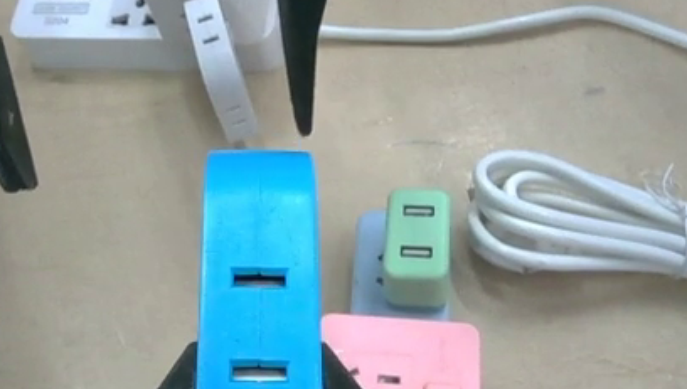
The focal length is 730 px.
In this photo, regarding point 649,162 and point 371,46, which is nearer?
point 649,162

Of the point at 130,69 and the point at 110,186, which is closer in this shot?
the point at 110,186

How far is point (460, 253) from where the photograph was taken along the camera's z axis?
369 mm

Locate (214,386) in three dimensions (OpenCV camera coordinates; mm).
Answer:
(-17, 25, 93)

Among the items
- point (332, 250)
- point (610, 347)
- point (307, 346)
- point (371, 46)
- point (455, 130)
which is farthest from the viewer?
point (371, 46)

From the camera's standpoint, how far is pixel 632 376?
340 millimetres

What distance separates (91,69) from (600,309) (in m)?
0.311

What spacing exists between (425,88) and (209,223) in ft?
1.058

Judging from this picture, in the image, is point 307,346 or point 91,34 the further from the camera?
point 91,34

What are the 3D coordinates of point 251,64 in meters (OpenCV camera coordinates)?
(-0.053, -0.073, 0.413)

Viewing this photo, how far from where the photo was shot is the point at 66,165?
40.5 centimetres

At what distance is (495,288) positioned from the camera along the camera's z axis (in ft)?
1.184

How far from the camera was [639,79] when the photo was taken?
40.7cm

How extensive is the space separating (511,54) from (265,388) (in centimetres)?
35.6

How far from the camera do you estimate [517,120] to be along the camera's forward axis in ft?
1.313

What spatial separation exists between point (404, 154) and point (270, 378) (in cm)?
30.7

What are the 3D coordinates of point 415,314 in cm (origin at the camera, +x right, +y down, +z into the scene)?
(3.0, 5.2, 32.2)

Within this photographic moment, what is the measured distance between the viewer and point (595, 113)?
1.311 ft

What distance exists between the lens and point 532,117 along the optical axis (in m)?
0.400

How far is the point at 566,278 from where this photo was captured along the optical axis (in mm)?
361

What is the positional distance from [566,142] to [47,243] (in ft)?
0.921

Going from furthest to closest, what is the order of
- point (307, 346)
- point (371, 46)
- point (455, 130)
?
1. point (371, 46)
2. point (455, 130)
3. point (307, 346)

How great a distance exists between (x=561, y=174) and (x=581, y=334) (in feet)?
0.246
